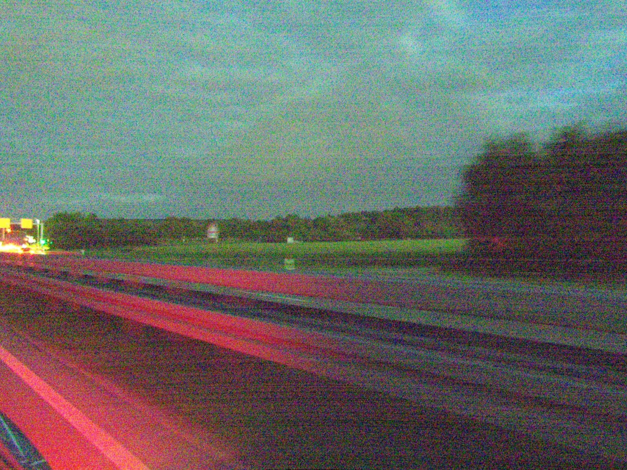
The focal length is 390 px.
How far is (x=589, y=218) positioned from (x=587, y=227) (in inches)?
23.7

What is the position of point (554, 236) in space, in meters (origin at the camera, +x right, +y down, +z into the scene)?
(10.67, 0.07, 17.18)

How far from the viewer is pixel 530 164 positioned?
1822cm

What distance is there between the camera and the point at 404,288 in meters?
16.1

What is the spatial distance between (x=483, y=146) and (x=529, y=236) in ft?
16.8

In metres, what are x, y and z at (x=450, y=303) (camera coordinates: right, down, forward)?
(4.30, 2.09, 12.26)

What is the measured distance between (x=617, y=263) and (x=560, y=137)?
6.01m

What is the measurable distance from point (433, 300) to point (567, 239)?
8121 mm

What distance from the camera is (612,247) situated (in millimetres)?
16193

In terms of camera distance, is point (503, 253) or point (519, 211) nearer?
point (519, 211)

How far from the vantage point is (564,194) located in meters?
17.0

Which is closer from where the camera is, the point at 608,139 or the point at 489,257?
the point at 608,139

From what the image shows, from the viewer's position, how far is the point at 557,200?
670 inches

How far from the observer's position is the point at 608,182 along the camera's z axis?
16.2 meters

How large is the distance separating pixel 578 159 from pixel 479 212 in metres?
4.57

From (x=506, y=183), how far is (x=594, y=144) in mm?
3897

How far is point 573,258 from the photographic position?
17.6 meters

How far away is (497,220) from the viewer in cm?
1897

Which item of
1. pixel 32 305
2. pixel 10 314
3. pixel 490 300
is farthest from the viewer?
pixel 490 300

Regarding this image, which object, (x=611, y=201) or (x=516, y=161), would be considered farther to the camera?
(x=516, y=161)

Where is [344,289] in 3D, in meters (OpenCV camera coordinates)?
(1.33, 2.25, 16.56)

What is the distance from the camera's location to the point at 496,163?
18.7 metres

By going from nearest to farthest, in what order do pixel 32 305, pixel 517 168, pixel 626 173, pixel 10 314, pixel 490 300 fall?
1. pixel 10 314
2. pixel 32 305
3. pixel 490 300
4. pixel 626 173
5. pixel 517 168
